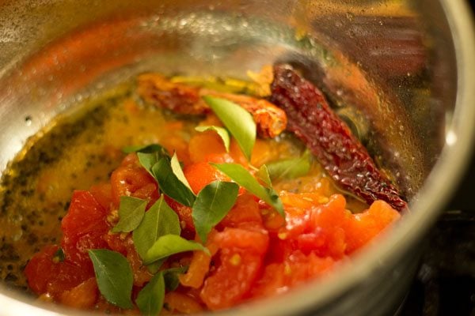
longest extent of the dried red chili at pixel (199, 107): 0.066 m
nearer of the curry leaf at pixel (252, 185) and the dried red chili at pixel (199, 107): the curry leaf
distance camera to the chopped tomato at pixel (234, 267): 0.332 m
